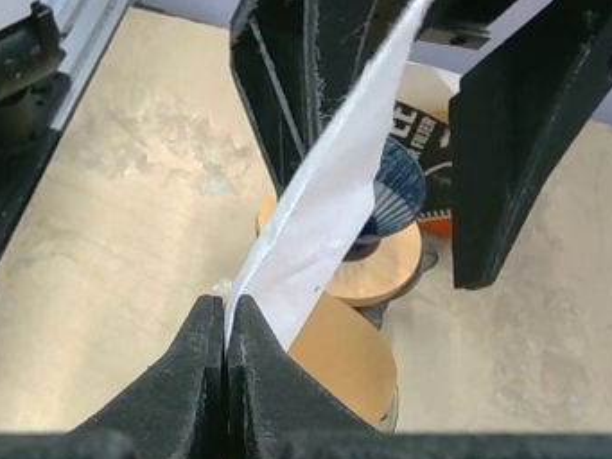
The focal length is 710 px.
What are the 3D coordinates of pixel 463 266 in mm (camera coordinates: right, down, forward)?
(50, 12, 234)

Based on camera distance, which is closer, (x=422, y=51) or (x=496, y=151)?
(x=496, y=151)

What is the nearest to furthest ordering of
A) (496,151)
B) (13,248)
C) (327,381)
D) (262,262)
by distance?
(262,262), (496,151), (327,381), (13,248)

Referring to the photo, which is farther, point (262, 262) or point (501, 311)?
point (501, 311)

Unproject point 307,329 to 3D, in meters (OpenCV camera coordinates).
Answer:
(0.000, 0.052, 0.370)

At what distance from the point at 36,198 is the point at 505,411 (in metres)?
0.421

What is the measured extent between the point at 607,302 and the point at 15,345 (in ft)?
1.670

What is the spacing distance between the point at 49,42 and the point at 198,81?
215 mm

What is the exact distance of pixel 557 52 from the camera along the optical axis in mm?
203

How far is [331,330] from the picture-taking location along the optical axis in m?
0.367

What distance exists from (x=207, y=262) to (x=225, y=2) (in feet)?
1.233

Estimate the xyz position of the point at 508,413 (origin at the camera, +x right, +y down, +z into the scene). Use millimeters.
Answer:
(156, 143, 563)

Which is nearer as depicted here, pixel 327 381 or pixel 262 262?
pixel 262 262

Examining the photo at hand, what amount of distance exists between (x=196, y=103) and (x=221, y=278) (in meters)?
0.213

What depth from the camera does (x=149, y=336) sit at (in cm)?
53.2

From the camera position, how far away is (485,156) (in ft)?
0.752

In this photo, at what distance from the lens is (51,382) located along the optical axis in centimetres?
49.1

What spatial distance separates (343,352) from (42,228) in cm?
32.3

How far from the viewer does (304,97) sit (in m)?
0.193

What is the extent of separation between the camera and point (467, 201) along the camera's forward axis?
0.236 m

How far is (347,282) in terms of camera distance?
1.585ft

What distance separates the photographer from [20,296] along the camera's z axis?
0.527m

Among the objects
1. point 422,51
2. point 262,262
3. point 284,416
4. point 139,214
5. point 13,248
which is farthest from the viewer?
point 422,51
